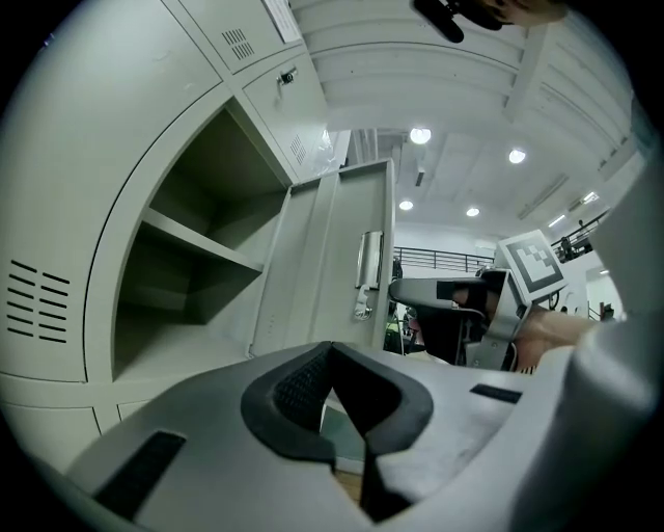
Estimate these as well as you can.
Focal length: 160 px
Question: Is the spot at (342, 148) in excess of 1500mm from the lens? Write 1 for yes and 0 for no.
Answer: 1

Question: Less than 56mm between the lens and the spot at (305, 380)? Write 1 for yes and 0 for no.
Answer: 0

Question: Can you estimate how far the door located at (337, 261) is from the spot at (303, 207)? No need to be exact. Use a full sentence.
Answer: Between the spot at (303, 207) and the door located at (337, 261), the distance is 168mm.

